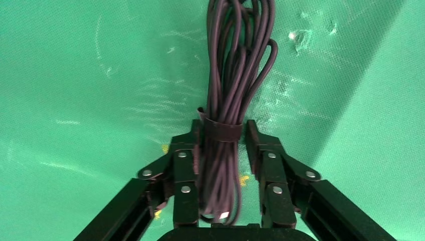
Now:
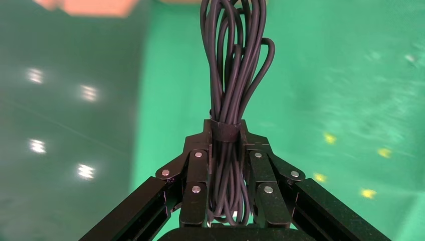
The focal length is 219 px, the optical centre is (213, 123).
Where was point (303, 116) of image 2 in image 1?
[125, 114]
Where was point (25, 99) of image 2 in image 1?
out of view
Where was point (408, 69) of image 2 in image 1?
[286, 54]
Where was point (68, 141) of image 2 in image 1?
out of view
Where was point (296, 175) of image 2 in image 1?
on the gripper
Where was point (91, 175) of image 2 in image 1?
out of view
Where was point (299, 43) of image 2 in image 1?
out of view
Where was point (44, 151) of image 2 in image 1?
out of view
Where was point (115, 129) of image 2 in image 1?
out of view
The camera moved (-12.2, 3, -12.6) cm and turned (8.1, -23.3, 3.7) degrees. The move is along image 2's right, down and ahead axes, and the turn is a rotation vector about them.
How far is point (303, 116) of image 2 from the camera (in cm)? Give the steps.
Same point in image 1: (125, 114)
Lens distortion: small
Without the rotation = (125, 114) rotated by (-8.1, 23.3, -3.7) degrees = (219, 148)
Parallax in x = 219 - 303 = -84 px
Pixels from centre = 219 - 213 = 6 px
Depth = (focal length × move right - pixels from centre × move ahead) / parallax = (219 × (-12.2) - 6 × (-12.6)) / (-84) = (-2671.8 - (-75.6)) / (-84) = -2596.2 / (-84) = 30.9 cm
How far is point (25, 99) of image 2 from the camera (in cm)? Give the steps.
Same point in image 1: out of view, so can't triangulate
Estimated depth ≈ 57.0 cm
